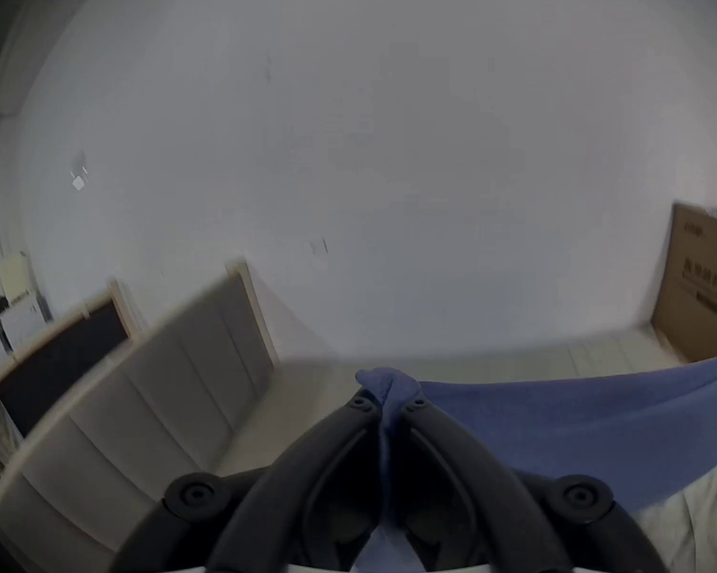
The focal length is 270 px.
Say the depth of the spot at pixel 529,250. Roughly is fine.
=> Looks like 65cm.
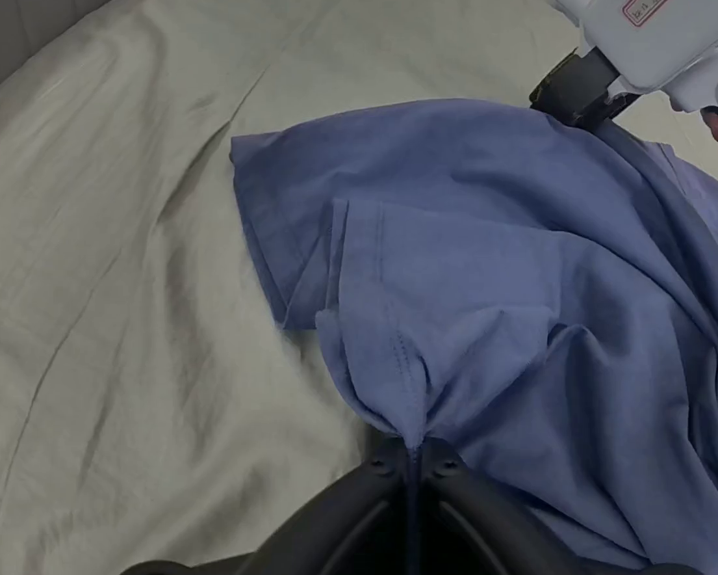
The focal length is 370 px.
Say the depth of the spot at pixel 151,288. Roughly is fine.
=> Looks like 18cm.
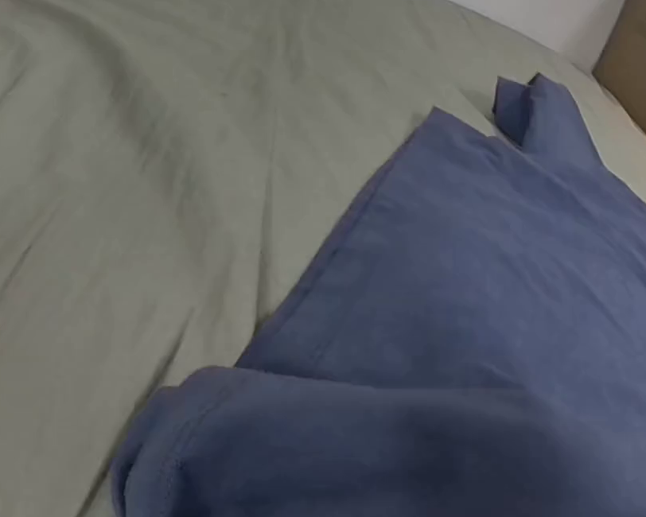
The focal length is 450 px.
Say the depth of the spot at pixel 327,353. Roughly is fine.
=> Looks like 19cm.
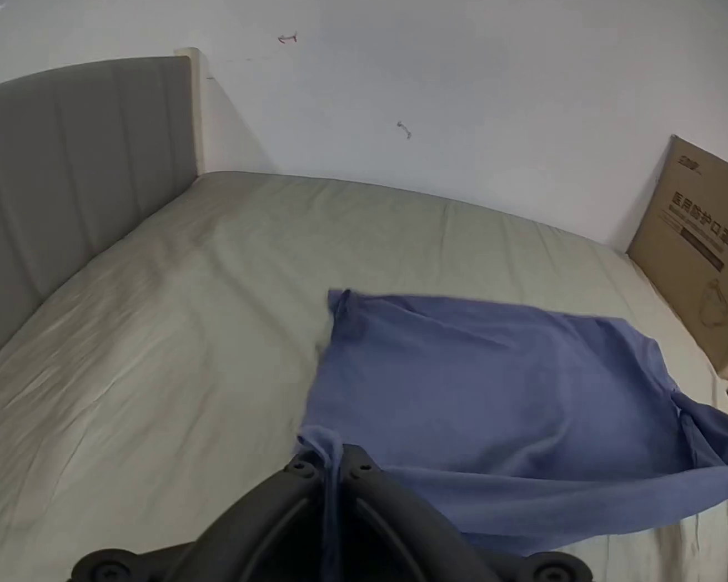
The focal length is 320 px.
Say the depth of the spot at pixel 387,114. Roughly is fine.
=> Looks like 77cm.
